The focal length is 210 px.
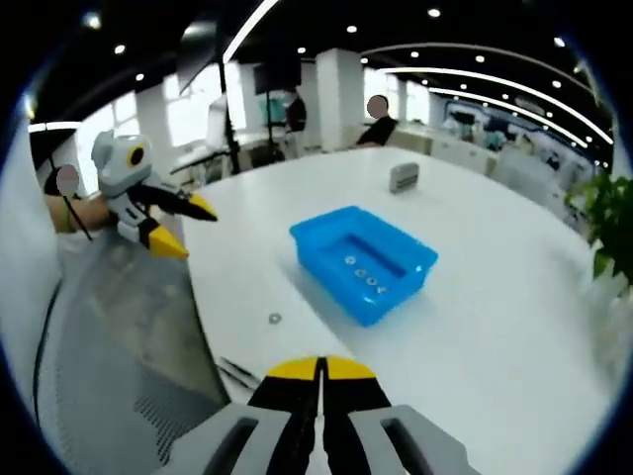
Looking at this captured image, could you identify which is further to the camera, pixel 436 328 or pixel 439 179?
pixel 439 179

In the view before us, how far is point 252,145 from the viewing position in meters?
1.895

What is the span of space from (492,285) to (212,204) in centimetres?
67.8

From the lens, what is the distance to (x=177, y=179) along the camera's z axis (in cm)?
333.4

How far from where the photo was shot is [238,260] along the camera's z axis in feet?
1.068

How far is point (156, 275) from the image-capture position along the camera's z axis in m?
0.237

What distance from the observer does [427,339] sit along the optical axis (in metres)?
0.196

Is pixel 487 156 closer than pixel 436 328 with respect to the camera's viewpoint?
No

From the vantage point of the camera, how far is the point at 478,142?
3382 mm

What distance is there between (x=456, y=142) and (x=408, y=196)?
233.5cm

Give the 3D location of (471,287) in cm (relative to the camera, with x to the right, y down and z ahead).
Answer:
(22.2, 5.0, 24.6)

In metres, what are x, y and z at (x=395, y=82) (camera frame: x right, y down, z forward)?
(1.980, -4.468, 3.846)

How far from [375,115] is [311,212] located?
78.54 inches

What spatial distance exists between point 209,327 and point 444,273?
13.18 inches

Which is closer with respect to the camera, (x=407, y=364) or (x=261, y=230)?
(x=407, y=364)

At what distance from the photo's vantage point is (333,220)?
0.325 metres

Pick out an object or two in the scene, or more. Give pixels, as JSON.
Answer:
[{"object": "counter", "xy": [495, 326]}]

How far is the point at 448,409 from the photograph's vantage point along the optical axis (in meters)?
0.128
